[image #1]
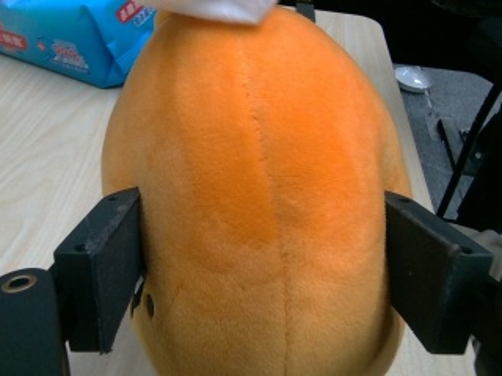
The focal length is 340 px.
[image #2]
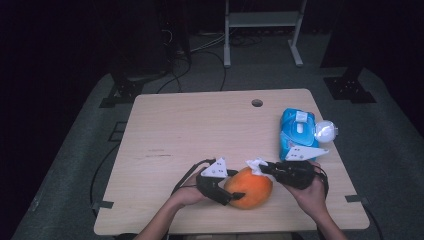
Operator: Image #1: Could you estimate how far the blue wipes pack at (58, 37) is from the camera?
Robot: 9.1 in.
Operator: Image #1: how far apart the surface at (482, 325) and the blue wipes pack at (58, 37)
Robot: 11.0 in.
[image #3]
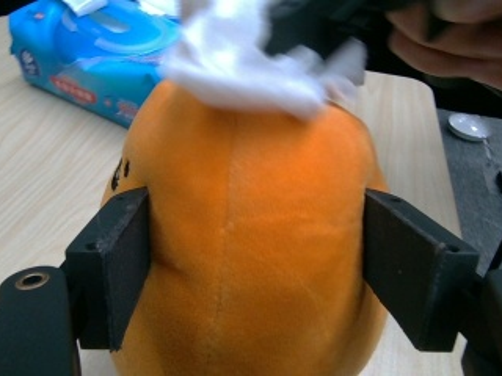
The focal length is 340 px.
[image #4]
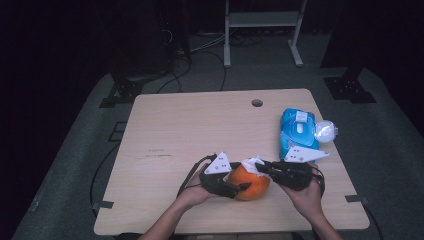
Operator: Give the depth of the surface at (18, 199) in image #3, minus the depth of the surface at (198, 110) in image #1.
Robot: 6.1 in.
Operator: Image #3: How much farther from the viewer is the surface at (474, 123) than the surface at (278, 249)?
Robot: 55.2 in.
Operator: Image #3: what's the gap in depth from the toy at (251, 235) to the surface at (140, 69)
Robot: 6.9 in.
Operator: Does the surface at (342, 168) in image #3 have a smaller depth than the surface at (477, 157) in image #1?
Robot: Yes.
